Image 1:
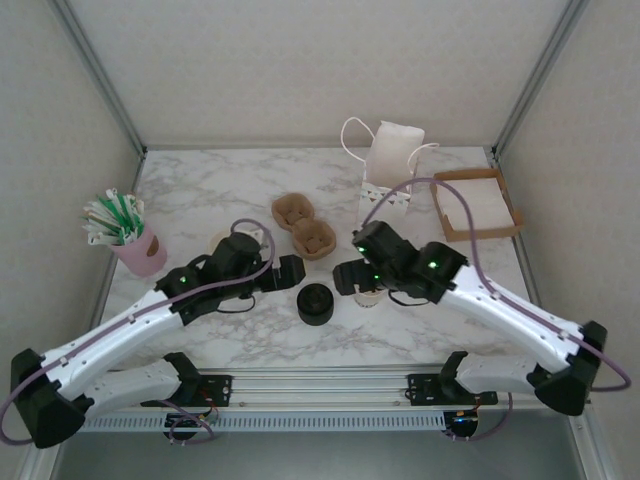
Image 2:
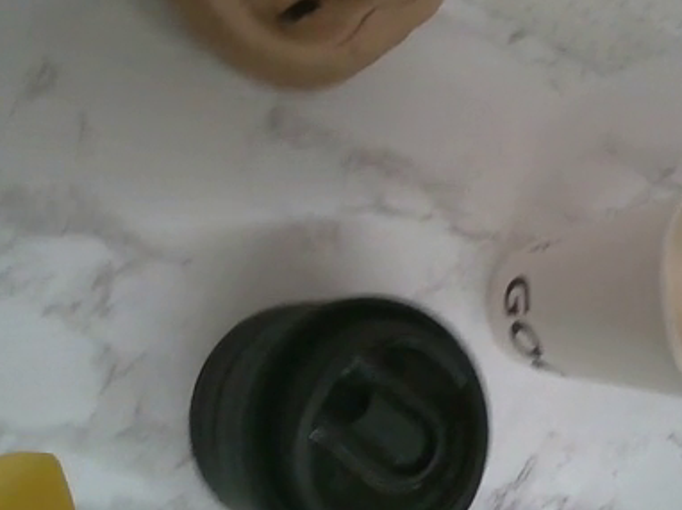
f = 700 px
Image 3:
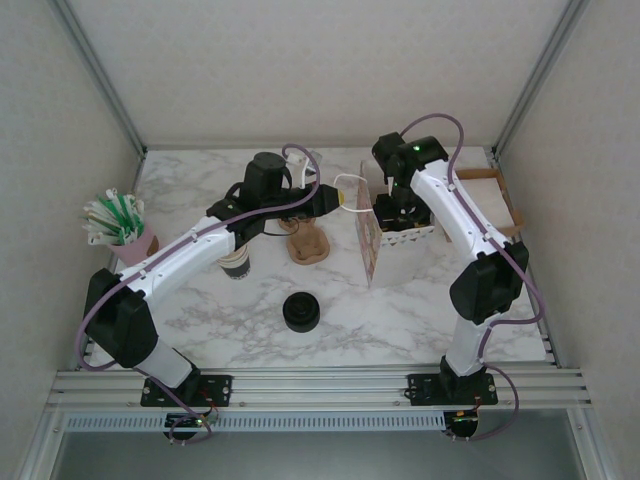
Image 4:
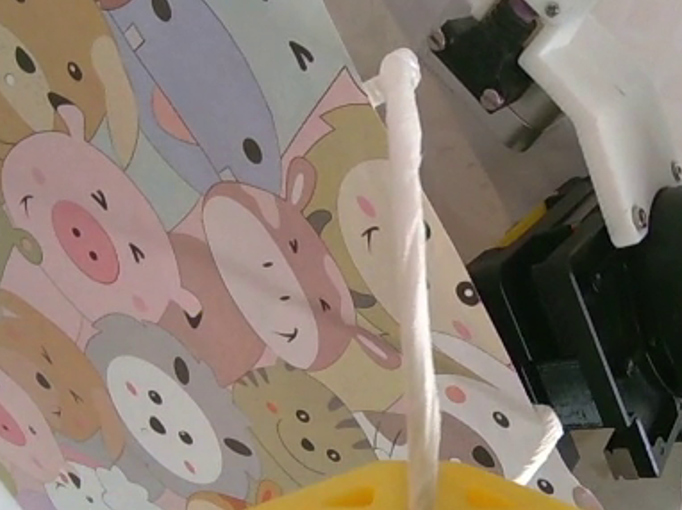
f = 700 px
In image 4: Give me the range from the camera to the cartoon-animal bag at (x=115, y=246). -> 206 mm
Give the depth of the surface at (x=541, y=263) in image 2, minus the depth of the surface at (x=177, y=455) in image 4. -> 58 mm
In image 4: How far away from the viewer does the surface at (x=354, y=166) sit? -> 148 mm
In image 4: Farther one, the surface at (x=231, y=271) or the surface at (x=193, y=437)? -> The surface at (x=193, y=437)
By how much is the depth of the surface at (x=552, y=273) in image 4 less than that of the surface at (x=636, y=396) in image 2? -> 222 mm
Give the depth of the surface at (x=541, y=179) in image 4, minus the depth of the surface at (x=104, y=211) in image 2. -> -52 mm
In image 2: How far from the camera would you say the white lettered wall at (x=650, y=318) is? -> 230 mm
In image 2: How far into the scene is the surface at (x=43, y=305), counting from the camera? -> 242 mm
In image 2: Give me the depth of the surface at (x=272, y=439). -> 206 mm
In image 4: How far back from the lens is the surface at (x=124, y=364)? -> 230 mm
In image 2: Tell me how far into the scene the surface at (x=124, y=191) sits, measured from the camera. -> 258 mm
